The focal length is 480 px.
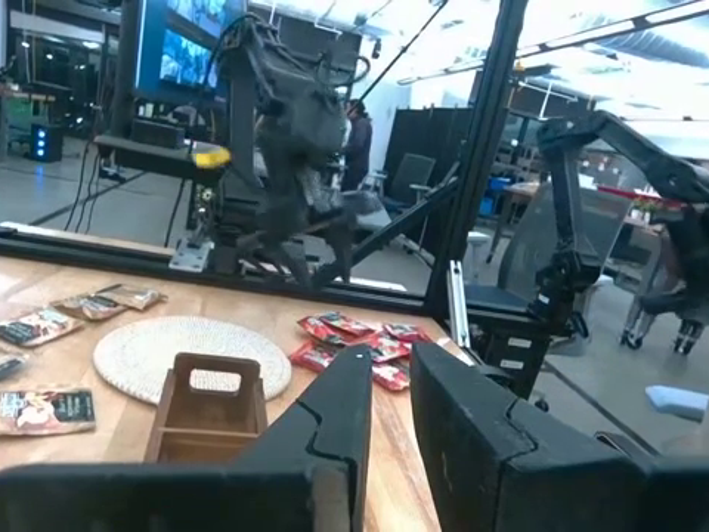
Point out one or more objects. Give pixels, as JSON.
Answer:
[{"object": "red sachets", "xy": [352, 340]}]

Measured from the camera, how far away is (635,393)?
2.731m

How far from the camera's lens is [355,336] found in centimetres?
66.2

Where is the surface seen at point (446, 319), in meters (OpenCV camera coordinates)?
(0.153, 0.090, 0.803)

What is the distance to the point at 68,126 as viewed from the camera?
4.522m

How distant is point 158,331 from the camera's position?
538 millimetres

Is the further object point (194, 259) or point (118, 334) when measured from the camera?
point (194, 259)

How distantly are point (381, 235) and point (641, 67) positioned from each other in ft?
16.679

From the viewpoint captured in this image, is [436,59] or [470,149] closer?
[470,149]

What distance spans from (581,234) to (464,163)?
0.876 feet

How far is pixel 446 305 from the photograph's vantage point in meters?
0.807

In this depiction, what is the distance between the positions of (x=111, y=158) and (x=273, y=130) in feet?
2.736

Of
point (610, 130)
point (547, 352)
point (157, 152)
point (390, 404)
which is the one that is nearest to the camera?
point (390, 404)

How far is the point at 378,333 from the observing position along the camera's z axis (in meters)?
0.693

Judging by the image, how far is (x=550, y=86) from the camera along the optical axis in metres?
4.797

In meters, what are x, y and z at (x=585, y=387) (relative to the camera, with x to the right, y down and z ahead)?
(1.277, 0.675, 2.658)

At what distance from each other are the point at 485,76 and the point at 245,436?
66.2 centimetres

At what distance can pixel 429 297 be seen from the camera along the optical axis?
82.2cm
